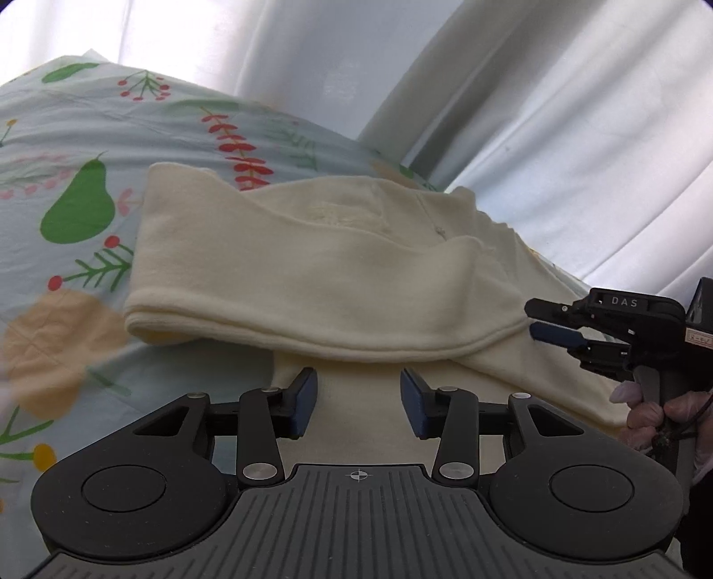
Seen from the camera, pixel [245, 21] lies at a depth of 27 centimeters.
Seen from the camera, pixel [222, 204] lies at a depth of 19 centimeters.
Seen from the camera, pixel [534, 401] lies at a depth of 9 centimeters.
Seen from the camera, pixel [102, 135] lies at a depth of 20 centimeters.
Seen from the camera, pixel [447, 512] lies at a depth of 5 centimeters.
